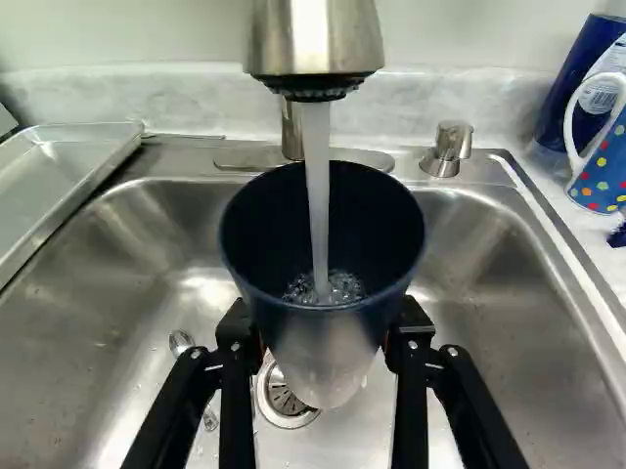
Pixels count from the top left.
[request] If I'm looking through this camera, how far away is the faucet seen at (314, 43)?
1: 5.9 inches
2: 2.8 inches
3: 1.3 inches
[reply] 2
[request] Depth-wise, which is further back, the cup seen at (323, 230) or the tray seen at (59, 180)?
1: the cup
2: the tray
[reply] 2
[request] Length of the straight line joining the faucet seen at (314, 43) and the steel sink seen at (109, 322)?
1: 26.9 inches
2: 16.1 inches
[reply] 2
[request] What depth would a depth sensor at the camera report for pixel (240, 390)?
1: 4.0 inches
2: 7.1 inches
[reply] 1
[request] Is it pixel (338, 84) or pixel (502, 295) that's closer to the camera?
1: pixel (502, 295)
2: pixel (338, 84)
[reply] 2
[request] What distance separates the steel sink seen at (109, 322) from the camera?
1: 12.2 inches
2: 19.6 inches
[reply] 1
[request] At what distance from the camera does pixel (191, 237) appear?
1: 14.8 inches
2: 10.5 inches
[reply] 1
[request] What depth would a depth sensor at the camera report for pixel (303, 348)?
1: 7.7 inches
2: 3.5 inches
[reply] 2
